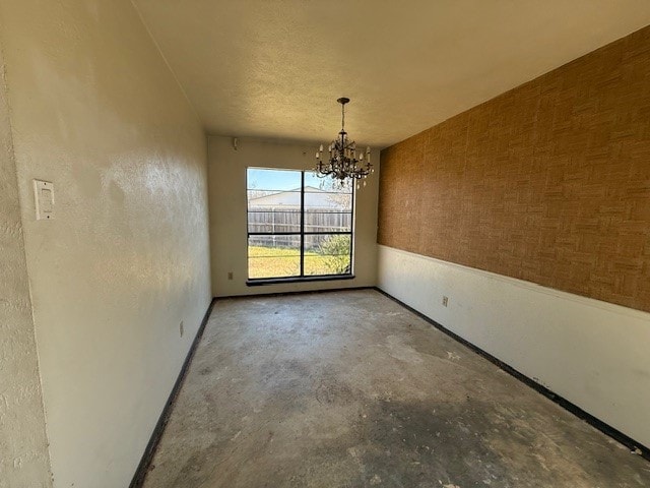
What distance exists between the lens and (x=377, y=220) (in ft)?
16.7

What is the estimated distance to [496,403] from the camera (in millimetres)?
2121

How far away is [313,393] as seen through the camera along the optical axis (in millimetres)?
2201

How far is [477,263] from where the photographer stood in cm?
292

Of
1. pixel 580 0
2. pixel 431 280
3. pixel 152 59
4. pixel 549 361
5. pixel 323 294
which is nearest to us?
pixel 580 0

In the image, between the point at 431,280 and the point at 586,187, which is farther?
the point at 431,280

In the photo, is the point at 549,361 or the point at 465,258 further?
the point at 465,258

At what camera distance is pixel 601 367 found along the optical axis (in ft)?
6.27

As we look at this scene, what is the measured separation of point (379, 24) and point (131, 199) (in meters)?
1.76

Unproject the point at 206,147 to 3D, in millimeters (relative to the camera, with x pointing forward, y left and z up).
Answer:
(4113, 1743, 1414)

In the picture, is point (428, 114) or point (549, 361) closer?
point (549, 361)

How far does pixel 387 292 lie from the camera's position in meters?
4.82

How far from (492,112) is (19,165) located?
3310 millimetres

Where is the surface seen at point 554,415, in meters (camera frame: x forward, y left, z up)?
(2.01, -1.65, -1.23)

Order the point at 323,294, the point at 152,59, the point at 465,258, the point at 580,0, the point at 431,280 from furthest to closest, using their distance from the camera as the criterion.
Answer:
1. the point at 323,294
2. the point at 431,280
3. the point at 465,258
4. the point at 152,59
5. the point at 580,0

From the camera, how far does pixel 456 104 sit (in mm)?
2854

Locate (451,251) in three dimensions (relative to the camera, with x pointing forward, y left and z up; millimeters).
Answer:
(3301, -1495, -90)

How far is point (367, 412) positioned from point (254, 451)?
80 centimetres

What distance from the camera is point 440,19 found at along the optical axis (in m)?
1.65

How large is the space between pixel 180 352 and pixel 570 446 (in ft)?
9.34

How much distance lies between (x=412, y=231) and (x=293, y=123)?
2.21m

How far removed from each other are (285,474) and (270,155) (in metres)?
4.04

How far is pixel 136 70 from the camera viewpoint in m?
1.57
